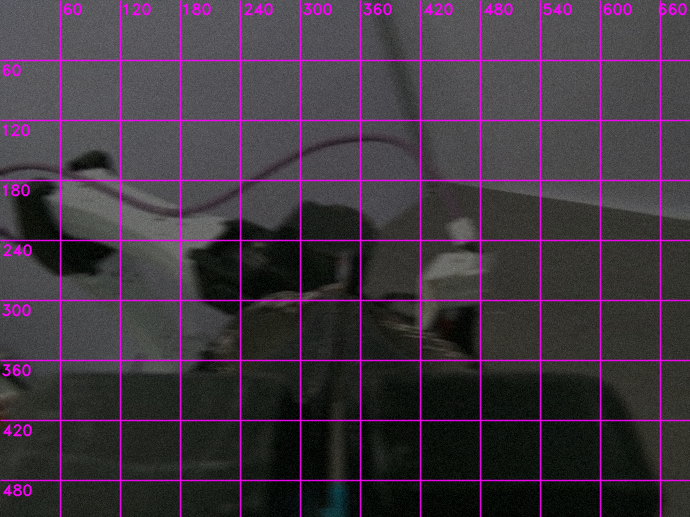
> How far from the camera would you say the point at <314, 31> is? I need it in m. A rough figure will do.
Approximately 0.89 metres.
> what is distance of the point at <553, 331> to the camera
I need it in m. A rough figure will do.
Approximately 0.59 metres.
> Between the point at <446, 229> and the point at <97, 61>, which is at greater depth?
The point at <446, 229>.
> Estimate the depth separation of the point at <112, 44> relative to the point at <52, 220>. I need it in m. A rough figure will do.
Approximately 0.30 metres.
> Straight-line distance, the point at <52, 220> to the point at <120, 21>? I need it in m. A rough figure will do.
Approximately 0.48 metres.
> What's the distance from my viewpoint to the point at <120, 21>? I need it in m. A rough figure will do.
Approximately 0.71 metres.
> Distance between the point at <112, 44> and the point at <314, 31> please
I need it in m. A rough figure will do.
Approximately 0.39 metres.
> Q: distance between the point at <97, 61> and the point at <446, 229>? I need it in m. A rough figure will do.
Approximately 0.73 metres.
